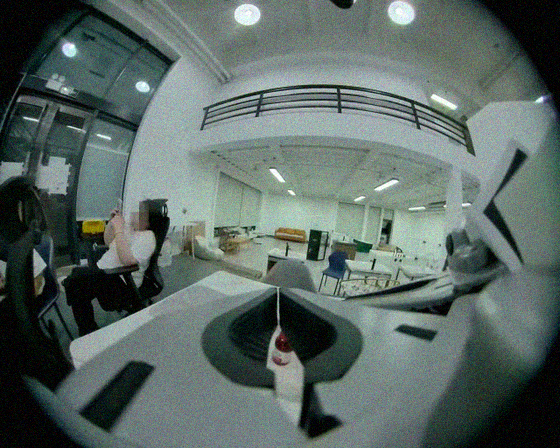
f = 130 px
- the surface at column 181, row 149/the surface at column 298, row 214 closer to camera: The surface at column 181, row 149.
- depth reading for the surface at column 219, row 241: 3.85 m.
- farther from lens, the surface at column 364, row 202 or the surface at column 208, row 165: The surface at column 364, row 202.
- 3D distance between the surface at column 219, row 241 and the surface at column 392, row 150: 4.61 m.
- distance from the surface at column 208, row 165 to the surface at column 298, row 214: 3.83 m.
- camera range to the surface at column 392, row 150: 1.49 m.
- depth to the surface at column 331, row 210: 5.16 m.
